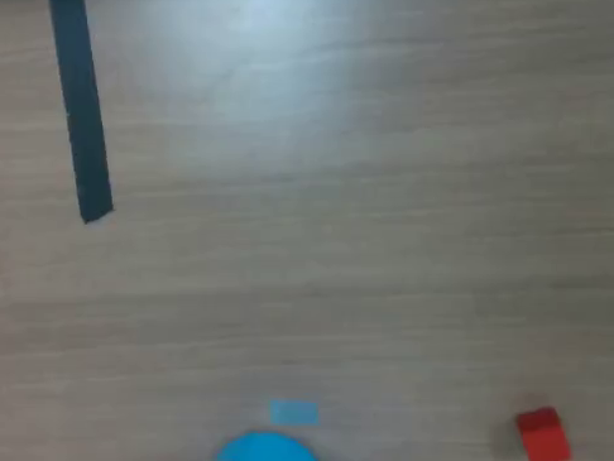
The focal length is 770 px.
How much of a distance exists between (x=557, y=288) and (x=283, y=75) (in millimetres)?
223

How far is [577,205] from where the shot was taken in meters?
0.489

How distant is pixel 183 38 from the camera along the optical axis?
0.493 m

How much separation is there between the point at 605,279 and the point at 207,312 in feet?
0.854

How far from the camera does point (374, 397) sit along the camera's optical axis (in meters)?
0.527

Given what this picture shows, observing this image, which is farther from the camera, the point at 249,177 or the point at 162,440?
the point at 162,440

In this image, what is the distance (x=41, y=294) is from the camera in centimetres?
53.6

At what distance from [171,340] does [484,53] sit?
28.0 cm

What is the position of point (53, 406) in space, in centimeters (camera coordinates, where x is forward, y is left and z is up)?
(55.1, 18.0, -12.5)

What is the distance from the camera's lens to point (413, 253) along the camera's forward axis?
1.658 feet

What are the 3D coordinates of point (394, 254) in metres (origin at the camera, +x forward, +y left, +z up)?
(0.507, -0.058, -0.016)

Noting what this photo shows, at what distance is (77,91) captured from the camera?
50.7 centimetres

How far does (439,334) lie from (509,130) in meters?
0.140

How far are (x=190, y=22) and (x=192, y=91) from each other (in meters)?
0.043

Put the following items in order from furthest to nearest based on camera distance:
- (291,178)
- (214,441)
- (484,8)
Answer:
(214,441), (291,178), (484,8)

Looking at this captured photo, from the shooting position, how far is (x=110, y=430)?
0.550 metres

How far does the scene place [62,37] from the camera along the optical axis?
1.643 feet

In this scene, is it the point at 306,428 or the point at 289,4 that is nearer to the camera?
the point at 289,4

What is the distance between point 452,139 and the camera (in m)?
0.489

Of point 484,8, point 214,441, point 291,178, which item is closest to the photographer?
point 484,8

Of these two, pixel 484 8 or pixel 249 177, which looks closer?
pixel 484 8

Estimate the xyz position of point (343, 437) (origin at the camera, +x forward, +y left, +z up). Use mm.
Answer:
(534, -25, -142)

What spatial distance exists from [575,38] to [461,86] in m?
0.071
